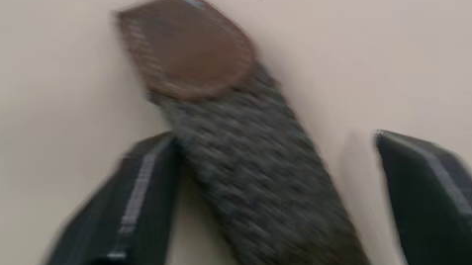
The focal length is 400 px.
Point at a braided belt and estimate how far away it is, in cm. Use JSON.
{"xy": [268, 211], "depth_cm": 8.8}
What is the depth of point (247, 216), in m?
0.087
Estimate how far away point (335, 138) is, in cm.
10.1
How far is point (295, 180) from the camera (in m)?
0.091
